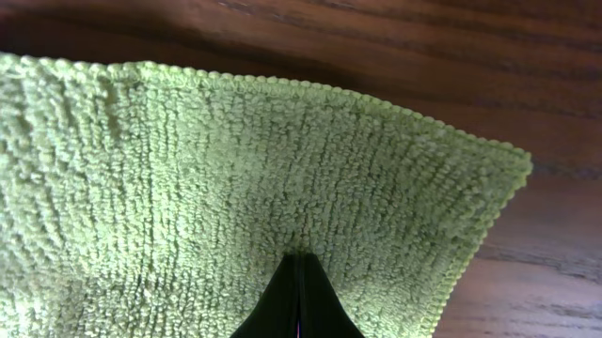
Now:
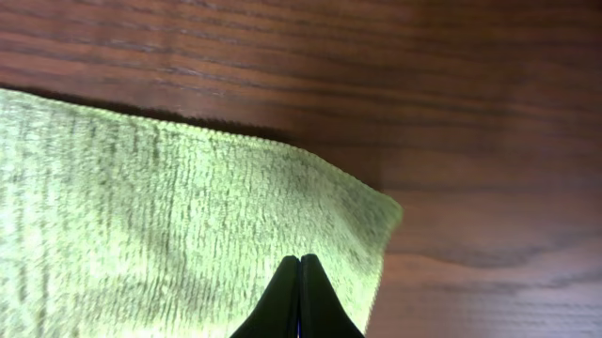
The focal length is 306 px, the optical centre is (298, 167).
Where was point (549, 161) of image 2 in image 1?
out of view
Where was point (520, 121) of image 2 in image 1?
out of view
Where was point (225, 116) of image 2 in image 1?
[283, 50]
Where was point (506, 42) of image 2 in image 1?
out of view
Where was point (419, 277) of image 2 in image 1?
[530, 293]
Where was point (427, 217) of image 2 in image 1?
[554, 212]
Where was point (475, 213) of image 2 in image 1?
out of view
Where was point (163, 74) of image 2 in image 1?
out of view
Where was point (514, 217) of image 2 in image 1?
out of view
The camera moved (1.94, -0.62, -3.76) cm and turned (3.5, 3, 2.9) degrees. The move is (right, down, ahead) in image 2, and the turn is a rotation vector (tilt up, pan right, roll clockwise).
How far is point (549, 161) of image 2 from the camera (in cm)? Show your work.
Same point in image 1: out of view, so can't triangulate
Estimated depth ≈ 13.8 cm
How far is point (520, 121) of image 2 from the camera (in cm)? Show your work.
Same point in image 1: out of view, so can't triangulate
Estimated depth ≈ 13.3 cm
